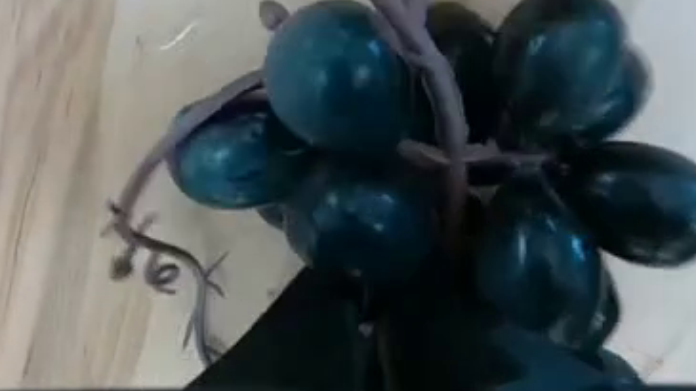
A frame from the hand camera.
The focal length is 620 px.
Quick one: depth of the grapes at pixel (452,193)? No need to be exact. Spell it out.
Answer: Four inches
how far away is the spot at (515,151) from the camera in this shot
No need to be exact. Spell it out.
Answer: Four inches
camera to the spot at (655,258) longer than camera to the spot at (504,359)?
Answer: Yes
Using depth, how far is the grapes at pixel (452,193) from the spot at (691,369)? No need to be exact. Spell it out.
Answer: Three inches
How far does the spot at (92,119) lie from the point of view of this shot? No need to be exact. Spell it out.
Answer: Four inches
What distance is the spot at (691,369) from the camera at? No need to be exact. Spell it out.
Answer: Six inches
The spot at (246,58) closer than 6 inches to the lens?
Answer: Yes
